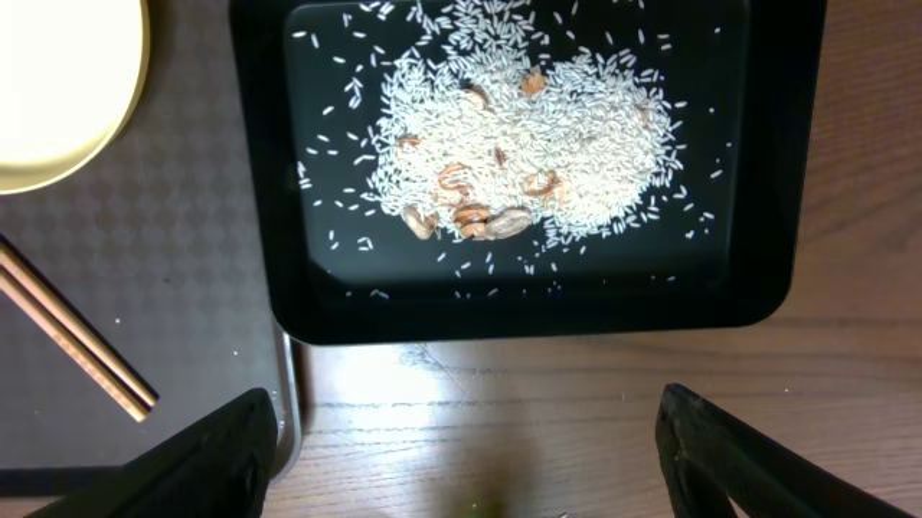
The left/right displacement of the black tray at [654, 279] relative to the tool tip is 11.8 cm to the right.
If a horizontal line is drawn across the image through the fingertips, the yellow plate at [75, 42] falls above it.
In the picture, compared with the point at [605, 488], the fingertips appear higher.
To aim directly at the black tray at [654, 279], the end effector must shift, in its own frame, down.
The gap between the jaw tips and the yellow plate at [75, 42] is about 29.3 cm.
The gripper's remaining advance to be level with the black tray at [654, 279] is 17.8 cm.
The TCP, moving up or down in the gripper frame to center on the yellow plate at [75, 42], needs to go 7.3 cm up.
